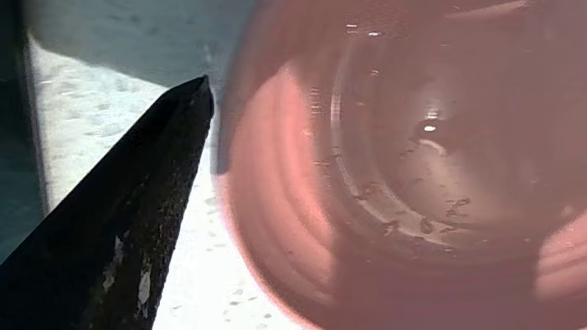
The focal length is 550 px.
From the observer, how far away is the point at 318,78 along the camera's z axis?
135 millimetres

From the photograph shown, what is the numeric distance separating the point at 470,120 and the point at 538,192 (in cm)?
4.5

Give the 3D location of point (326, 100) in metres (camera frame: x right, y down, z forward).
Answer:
(0.009, -0.016, 0.140)

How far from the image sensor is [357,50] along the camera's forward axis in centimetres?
13.4

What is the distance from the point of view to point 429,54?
14.1cm

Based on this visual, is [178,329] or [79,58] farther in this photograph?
[178,329]

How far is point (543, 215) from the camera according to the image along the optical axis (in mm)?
186

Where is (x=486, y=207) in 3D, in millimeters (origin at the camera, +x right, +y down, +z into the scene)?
(64, 14, 178)

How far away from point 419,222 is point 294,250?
44mm

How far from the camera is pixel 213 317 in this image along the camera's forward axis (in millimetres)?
190

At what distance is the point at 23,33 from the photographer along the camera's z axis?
4.73 inches

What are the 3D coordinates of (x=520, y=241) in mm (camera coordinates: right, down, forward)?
(81, 27, 190)

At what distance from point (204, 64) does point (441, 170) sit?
0.079 m

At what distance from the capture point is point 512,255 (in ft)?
0.627

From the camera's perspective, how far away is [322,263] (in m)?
0.164

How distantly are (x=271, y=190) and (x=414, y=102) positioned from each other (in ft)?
0.150

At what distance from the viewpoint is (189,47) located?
125mm

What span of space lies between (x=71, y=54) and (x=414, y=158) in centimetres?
9.4

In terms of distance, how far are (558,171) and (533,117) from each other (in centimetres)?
2.7

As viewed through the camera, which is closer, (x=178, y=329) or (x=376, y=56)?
(x=376, y=56)
